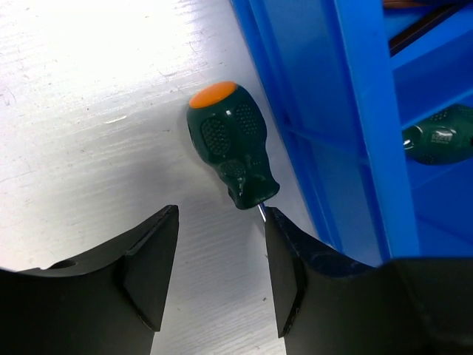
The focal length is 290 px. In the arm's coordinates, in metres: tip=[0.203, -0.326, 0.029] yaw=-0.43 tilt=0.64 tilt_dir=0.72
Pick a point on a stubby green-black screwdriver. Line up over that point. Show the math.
Stubby green-black screwdriver: pixel (225, 121)
Where the gripper would land: (213, 202)
Gap right in the picture ~ 0.000 m
Gap up in the picture ~ 0.048 m
Picture right, in the arm's axes = (cos(yaw), sin(yaw)) = (cos(-0.43), sin(-0.43)) = (0.909, -0.417)
Picture up, in the arm's axes = (-sin(yaw), cos(yaw)) = (0.417, 0.909)
Move = gap right * picture right + gap up * picture up = 0.000 * (0.909, -0.417) + 0.048 * (0.417, 0.909) = (0.020, 0.044) m
Goal = tip + move = (0.203, -0.326) + (0.020, 0.044) = (0.223, -0.282) m
Length of the move = sqrt(0.020**2 + 0.044**2) = 0.048 m
Already lined up (within 0.02 m)? 0.048 >= 0.02, so no
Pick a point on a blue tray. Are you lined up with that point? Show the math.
Blue tray: pixel (326, 131)
Where the gripper would land: (213, 202)
Gap right in the picture ~ 0.033 m
Gap up in the picture ~ 0.046 m
Picture right, in the arm's axes = (cos(yaw), sin(yaw)) = (cos(-0.43), sin(-0.43)) = (0.909, -0.417)
Picture up, in the arm's axes = (-sin(yaw), cos(yaw)) = (0.417, 0.909)
Move = gap right * picture right + gap up * picture up = 0.033 * (0.909, -0.417) + 0.046 * (0.417, 0.909) = (0.049, 0.028) m
Goal = tip + move = (0.203, -0.326) + (0.049, 0.028) = (0.252, -0.298) m
Length of the move = sqrt(0.049**2 + 0.028**2) = 0.056 m
Lined up (within 0.02 m)? 0.056 >= 0.02, so no
